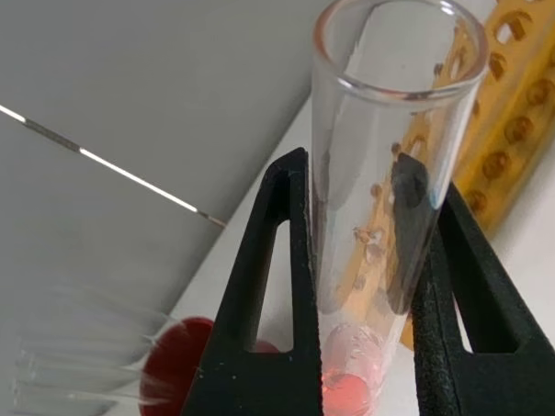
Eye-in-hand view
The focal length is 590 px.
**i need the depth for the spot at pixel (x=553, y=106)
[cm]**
37.9

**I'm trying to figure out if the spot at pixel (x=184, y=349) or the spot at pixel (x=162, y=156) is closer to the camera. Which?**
spot at pixel (x=184, y=349)

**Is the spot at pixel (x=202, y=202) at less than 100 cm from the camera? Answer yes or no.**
Yes

